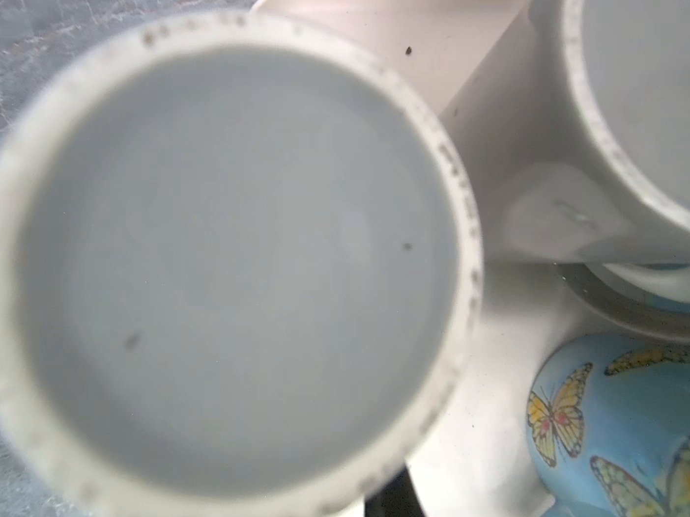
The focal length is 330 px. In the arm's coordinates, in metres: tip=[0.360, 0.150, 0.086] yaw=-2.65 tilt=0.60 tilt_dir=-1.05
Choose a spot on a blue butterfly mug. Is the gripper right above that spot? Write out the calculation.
Blue butterfly mug: pixel (666, 430)
Where the gripper would land: (340, 355)
Offset right in the picture ≈ 0.099 m
Offset up in the picture ≈ -0.006 m
Picture right, in the arm's axes = (cos(yaw), sin(yaw)) = (cos(-2.65), sin(-2.65)) = (-0.882, -0.472)
Picture up, in the arm's axes = (-sin(yaw), cos(yaw)) = (0.472, -0.882)
Move = offset right × picture right + offset up × picture up = 0.099 × (-0.882, -0.472) + (-0.006) × (0.472, -0.882) = (-0.090, -0.041) m
Target = tip + move = (0.360, 0.150) + (-0.090, -0.041) = (0.270, 0.109) m
Length of the move = √((-0.090)² + (-0.041)²) = 0.099 m
Lined up (within 0.02 m)? 0.099 ≥ 0.02, so no
